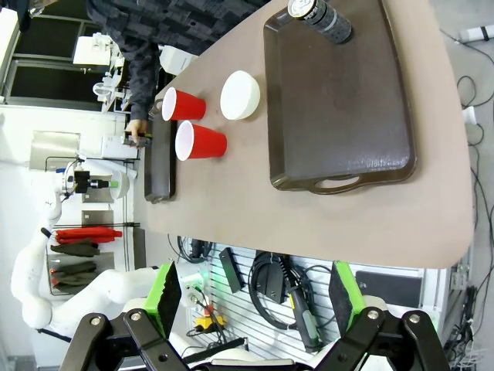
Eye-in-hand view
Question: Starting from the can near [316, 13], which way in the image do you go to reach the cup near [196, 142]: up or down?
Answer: down

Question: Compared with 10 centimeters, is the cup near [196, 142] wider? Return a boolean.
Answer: false

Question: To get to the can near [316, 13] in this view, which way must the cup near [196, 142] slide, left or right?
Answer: right

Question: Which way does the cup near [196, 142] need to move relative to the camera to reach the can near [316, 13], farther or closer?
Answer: closer

